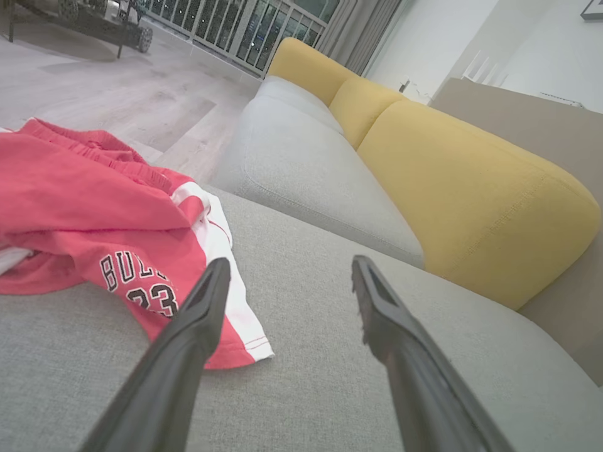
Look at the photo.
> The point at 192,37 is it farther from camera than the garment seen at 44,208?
Yes
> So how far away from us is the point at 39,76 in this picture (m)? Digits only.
1.33
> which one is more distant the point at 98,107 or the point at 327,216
point at 98,107
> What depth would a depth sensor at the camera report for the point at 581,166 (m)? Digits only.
0.93
